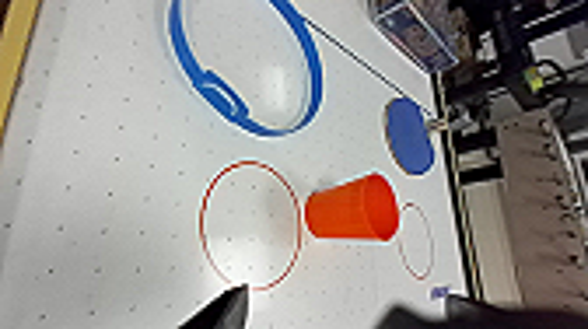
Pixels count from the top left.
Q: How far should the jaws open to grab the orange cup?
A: The orange cup: about 5.2 centimetres.
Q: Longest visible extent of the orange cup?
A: About 10.0 centimetres, I think.
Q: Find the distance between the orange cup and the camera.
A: Estimated at 31.1 centimetres.
